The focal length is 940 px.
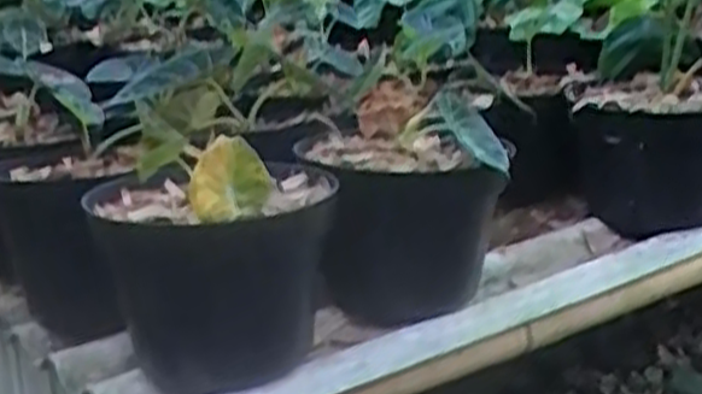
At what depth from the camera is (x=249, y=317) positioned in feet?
2.12

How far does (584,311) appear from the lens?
2.564 ft

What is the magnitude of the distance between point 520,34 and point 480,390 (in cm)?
49.2

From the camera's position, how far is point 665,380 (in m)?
1.22

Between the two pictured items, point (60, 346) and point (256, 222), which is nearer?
point (256, 222)

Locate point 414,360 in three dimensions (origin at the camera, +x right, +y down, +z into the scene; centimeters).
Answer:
(4.6, 12.0, 68.7)

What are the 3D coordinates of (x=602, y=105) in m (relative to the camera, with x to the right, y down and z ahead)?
(0.223, -0.081, 0.844)

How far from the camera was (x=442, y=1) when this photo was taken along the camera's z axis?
1168mm

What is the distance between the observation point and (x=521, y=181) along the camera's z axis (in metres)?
0.96

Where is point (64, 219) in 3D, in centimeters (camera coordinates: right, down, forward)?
(-21.1, 1.7, 69.2)

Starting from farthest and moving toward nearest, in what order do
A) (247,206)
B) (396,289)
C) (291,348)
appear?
(396,289)
(291,348)
(247,206)

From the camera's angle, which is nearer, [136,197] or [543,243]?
[136,197]

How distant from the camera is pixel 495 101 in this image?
0.89 m

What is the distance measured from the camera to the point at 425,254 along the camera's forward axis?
28.68 inches

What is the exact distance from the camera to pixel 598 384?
1.23 meters

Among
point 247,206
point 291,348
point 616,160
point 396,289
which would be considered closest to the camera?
point 247,206

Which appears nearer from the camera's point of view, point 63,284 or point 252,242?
point 252,242

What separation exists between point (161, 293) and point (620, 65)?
541 millimetres

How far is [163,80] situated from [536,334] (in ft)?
1.24

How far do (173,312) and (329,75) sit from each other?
473 mm

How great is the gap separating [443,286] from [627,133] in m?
0.23

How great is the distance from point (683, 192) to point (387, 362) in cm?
35.8

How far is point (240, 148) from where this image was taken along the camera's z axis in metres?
0.58
